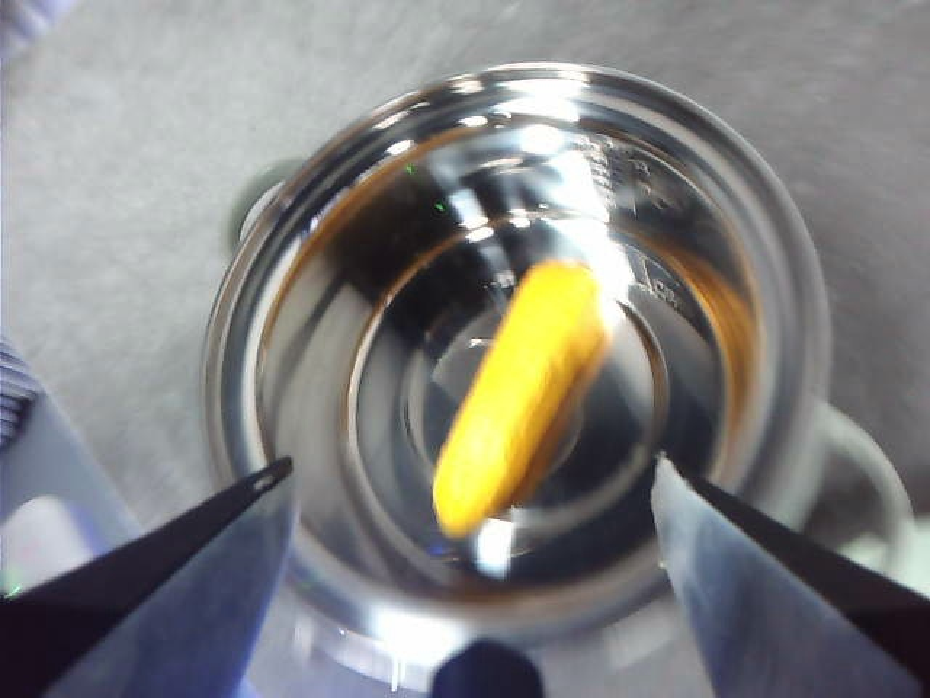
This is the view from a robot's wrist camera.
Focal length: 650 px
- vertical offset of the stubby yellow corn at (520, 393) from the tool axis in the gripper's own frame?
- 4.7 centimeters down
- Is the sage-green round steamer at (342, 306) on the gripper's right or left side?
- Left
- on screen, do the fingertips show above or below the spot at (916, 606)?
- Above
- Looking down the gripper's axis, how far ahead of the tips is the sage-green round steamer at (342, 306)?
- 19.9 centimeters
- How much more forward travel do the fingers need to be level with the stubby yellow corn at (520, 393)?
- 13.8 centimeters
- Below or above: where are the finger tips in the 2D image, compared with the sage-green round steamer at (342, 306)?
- Below
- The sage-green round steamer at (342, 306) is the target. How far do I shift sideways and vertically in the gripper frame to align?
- 6.7 centimeters left, 2.8 centimeters down
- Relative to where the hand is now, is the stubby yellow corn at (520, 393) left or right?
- Right
